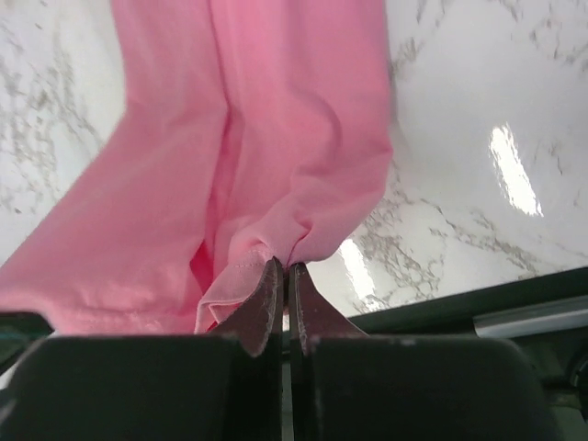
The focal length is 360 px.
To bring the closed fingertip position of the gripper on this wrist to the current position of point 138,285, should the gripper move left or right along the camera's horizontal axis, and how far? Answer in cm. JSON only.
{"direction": "left", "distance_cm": 7.8}

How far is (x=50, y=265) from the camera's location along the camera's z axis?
0.185m

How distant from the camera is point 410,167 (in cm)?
24.0

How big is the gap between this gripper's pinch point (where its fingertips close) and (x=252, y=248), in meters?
0.019

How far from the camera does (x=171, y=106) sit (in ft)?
0.922

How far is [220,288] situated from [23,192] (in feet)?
1.312

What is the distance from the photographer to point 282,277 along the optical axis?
12.7 cm

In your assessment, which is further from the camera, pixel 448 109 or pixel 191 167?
pixel 191 167

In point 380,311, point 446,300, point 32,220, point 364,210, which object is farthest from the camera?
point 32,220

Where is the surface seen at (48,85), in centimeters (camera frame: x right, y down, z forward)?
(-25.2, -14.0, 36.7)

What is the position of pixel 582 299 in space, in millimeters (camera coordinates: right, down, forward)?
(175, 47, 214)

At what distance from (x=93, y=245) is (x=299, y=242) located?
124 millimetres

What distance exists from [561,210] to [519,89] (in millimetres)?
75

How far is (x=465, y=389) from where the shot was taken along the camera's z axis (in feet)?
0.102

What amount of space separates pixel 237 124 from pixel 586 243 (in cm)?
23.9

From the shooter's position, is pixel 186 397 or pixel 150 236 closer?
pixel 186 397

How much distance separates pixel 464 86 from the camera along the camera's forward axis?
0.712 feet

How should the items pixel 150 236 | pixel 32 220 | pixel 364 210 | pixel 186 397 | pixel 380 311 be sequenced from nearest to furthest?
pixel 186 397 → pixel 364 210 → pixel 150 236 → pixel 380 311 → pixel 32 220

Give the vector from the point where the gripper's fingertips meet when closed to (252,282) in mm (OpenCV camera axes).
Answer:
(-15, 5, 0)

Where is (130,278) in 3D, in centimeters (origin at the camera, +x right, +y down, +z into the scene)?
(-8.4, 3.0, 18.7)

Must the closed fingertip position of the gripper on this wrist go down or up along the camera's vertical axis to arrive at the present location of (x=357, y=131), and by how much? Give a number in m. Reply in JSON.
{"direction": "up", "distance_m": 0.078}

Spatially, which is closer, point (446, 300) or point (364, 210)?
point (364, 210)

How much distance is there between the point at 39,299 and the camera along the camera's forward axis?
0.178 meters

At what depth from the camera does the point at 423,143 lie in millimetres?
233

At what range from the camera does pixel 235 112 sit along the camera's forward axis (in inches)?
10.72

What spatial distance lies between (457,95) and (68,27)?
354 mm

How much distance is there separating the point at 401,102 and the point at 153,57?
0.195 metres
